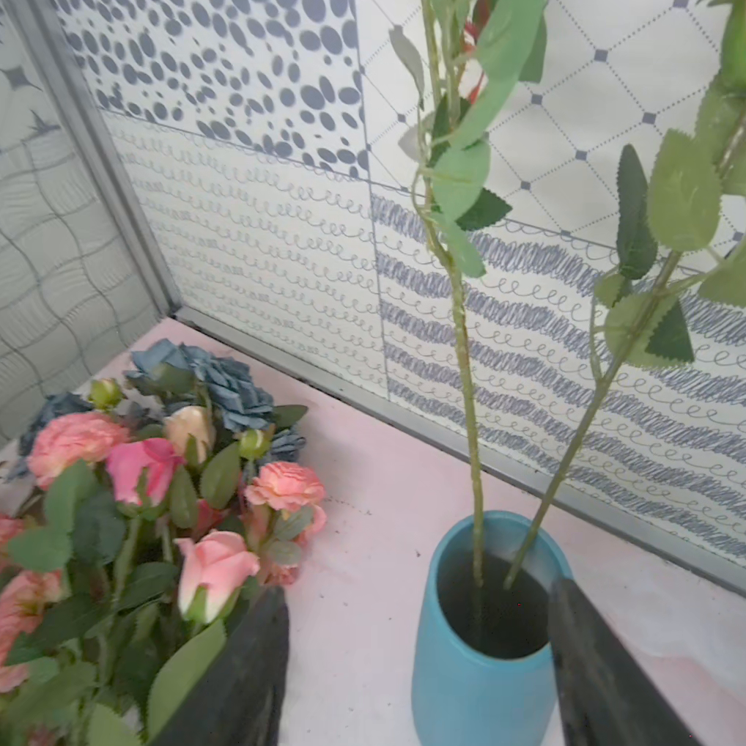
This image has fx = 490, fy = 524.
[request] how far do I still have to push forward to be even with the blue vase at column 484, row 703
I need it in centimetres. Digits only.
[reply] 7.4
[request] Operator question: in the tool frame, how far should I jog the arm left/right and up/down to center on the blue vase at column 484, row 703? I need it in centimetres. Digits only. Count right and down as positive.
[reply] 3.4, 16.6
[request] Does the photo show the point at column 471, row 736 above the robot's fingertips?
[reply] no
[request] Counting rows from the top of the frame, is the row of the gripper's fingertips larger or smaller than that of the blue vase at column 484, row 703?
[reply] smaller
